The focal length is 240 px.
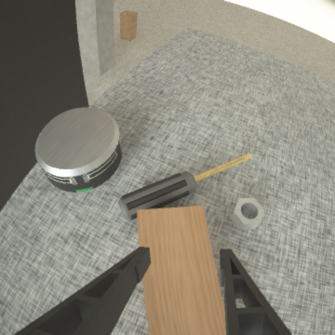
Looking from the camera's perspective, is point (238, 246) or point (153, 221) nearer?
point (153, 221)

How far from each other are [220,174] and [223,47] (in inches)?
11.79

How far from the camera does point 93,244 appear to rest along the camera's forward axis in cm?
19.0

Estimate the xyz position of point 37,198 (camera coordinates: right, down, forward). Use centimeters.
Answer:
(-12.8, 2.9, 21.1)

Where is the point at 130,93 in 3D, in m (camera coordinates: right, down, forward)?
(-0.051, -0.096, 0.305)

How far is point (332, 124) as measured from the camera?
11.75 inches

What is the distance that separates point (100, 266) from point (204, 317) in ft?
0.298

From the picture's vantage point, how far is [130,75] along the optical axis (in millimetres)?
330

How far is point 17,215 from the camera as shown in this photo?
0.653 ft

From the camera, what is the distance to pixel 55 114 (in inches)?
27.04

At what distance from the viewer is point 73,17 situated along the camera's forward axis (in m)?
0.555

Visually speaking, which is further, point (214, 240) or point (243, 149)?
point (243, 149)

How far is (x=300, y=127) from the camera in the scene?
288 mm

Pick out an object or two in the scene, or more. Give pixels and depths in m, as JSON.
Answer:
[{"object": "nut", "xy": [250, 207], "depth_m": 0.208}, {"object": "screwdriver", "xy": [168, 190], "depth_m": 0.198}, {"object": "can", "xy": [79, 149], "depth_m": 0.202}, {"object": "block", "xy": [180, 273], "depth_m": 0.150}]

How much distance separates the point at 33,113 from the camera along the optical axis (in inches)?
23.57

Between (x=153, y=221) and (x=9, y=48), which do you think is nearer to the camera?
(x=153, y=221)

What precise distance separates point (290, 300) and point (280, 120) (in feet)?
0.747

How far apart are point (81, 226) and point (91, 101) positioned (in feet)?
5.230
